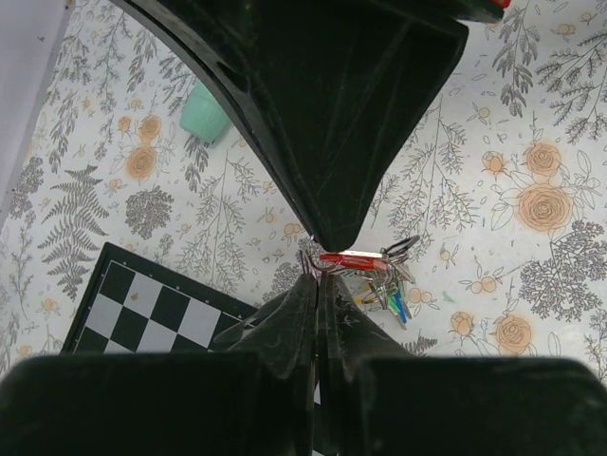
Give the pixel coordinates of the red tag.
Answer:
(353, 258)

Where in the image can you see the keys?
(386, 285)

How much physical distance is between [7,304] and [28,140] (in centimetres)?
20.6

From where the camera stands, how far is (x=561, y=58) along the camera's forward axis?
0.34 meters

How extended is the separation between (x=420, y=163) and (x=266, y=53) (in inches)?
11.71

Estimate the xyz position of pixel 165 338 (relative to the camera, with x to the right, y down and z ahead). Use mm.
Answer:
(-131, 105, 395)

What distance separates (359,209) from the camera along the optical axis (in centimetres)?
13.7

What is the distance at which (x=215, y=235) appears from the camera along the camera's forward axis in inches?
16.61

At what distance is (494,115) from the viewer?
34.9 cm

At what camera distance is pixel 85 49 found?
538mm

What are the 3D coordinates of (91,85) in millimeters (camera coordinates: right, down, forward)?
(-262, -176, 522)

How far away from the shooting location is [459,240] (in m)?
0.34

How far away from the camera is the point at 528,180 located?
33.0 centimetres

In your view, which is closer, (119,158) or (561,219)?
(561,219)

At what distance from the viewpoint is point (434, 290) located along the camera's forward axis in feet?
1.11

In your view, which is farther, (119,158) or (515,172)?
(119,158)

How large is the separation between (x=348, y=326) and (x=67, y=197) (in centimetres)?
50.4

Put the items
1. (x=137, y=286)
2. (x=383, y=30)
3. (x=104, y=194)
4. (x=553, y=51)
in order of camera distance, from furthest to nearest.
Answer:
(x=104, y=194), (x=137, y=286), (x=553, y=51), (x=383, y=30)

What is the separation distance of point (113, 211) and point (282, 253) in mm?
214
